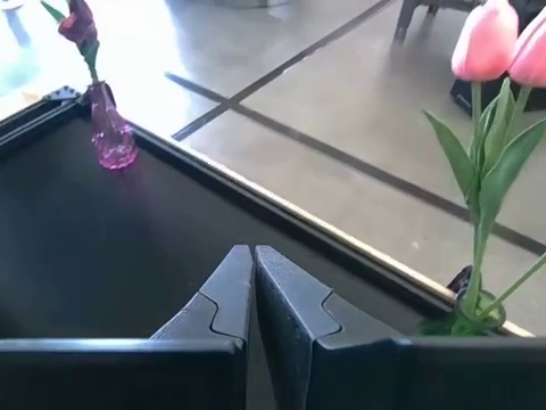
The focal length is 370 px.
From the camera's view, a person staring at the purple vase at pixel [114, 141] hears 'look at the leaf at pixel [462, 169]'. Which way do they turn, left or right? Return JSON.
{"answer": "right"}
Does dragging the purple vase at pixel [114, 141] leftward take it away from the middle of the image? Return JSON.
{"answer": "yes"}
